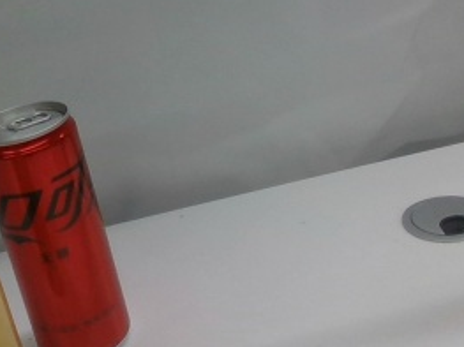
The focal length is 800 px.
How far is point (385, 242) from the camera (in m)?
0.523
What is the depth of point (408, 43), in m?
0.649
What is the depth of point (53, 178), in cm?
42.3
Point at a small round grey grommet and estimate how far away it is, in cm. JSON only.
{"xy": [445, 219], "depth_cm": 53.0}
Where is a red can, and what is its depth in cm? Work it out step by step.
Location: (30, 148)
Edges: (8, 248), (102, 218)
Apparent span = √((102 − 8)² + (248 − 218)²) = 99 px
Actual span ≈ 5.5 cm
Distance from the camera = focal length × actual span ÷ apparent span = 800 × 5.5 ÷ 99 = 44.4 cm
